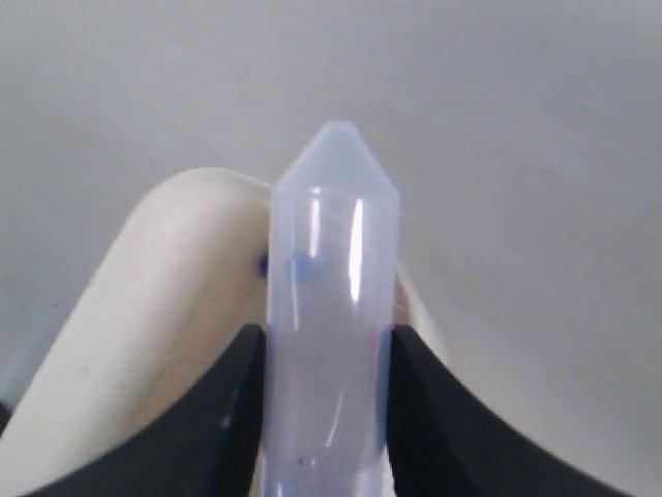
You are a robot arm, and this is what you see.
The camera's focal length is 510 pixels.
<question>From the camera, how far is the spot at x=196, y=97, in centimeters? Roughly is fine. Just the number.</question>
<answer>51</answer>
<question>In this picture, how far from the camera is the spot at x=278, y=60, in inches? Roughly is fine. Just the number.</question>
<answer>19</answer>
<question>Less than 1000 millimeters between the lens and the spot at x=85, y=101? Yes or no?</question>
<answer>Yes.</answer>
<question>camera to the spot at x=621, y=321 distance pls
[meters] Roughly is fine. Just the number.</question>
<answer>0.31</answer>
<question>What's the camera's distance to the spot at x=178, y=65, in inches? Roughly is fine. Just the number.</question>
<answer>21</answer>
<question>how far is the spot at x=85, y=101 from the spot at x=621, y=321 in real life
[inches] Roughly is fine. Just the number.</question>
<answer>22</answer>
